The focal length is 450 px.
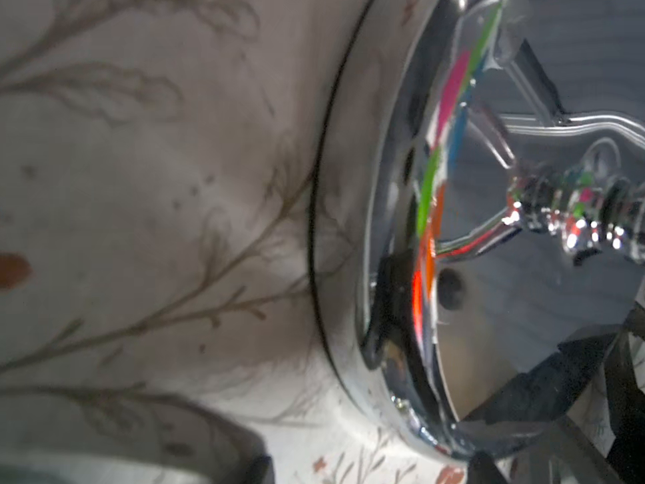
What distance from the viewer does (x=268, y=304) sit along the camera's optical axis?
89 millimetres

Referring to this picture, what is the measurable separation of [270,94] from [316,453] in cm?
7.7

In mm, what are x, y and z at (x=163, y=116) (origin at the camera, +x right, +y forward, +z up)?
(-23, 69, 18)

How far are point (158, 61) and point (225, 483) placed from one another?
0.075 meters

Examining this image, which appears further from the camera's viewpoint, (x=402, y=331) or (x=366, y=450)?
(x=366, y=450)

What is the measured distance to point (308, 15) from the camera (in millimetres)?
77

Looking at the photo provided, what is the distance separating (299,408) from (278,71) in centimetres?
6.6

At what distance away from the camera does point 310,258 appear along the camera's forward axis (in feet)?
0.301

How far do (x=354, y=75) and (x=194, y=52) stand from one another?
0.028 meters

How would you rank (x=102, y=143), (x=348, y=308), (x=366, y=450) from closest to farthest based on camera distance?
(x=102, y=143) → (x=348, y=308) → (x=366, y=450)

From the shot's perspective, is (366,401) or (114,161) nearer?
(114,161)

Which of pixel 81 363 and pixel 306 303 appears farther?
pixel 306 303

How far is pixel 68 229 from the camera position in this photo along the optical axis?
6.6 centimetres

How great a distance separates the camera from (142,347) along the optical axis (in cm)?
7.7

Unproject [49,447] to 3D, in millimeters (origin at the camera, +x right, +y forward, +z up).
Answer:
(-40, 73, -29)

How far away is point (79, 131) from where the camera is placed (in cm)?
6.4

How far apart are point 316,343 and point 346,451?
0.109 feet

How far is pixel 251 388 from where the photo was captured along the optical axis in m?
0.092

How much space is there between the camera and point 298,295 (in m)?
0.093

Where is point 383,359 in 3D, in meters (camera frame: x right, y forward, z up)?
(0.012, 0.088, -0.021)

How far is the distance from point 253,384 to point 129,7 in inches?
2.54

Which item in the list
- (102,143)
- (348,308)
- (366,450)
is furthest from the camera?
(366,450)

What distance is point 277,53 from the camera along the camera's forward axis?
0.076 meters
